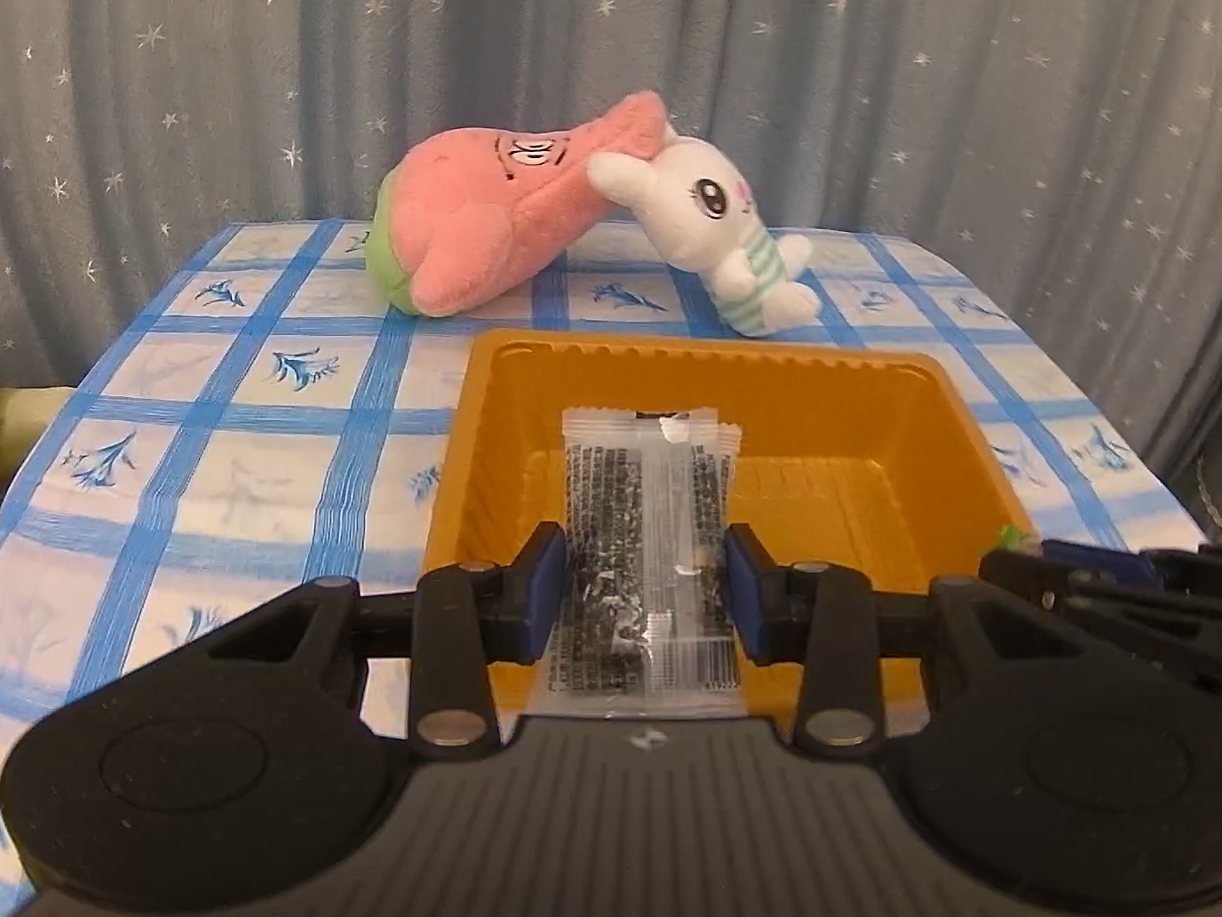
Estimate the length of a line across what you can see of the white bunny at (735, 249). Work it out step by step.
Actual size ≈ 16.3 cm
Edges: (646, 159), (808, 323)
Size in the image = sqrt((808 - 646)^2 + (323 - 159)^2) = 231 px
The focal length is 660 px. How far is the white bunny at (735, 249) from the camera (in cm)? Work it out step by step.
Distance from the camera = focal length * actual size / size in the image = 660 * 16.3 / 231 = 46.6 cm
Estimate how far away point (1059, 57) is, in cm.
63.5
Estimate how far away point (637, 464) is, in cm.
15.8
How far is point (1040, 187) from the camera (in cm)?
73.9
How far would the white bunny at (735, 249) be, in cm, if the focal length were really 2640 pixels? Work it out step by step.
Distance from the camera = focal length * actual size / size in the image = 2640 * 16.3 / 231 = 186.3 cm
